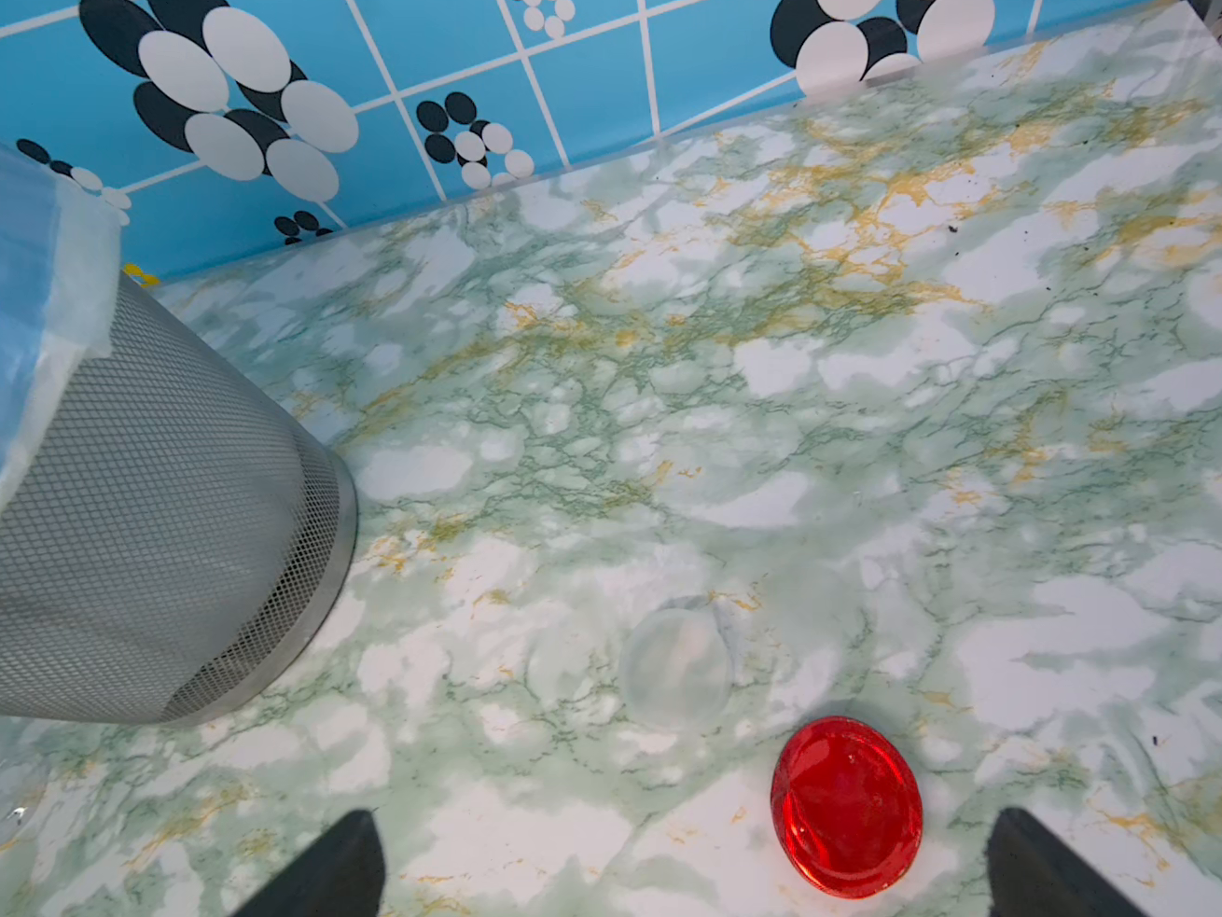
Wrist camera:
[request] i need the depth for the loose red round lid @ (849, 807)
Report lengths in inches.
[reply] 10.3in
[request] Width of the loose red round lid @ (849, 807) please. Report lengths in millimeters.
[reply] 61mm
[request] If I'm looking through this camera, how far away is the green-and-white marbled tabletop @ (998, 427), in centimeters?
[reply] 33.4cm
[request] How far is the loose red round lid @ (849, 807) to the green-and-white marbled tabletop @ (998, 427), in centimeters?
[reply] 19.8cm
